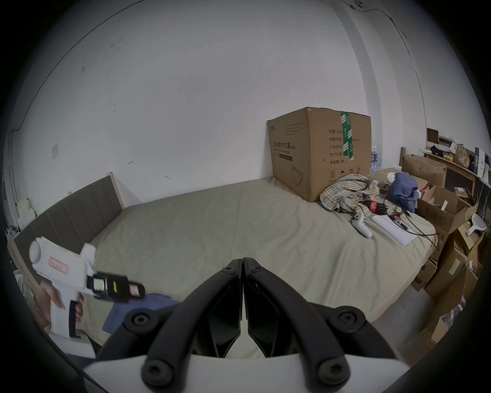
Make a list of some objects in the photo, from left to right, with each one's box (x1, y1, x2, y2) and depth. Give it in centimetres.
large cardboard box: [267, 107, 371, 202]; 62.7 cm
plaid shirt: [320, 174, 382, 218]; 59.6 cm
white game controller: [351, 213, 372, 238]; 46.2 cm

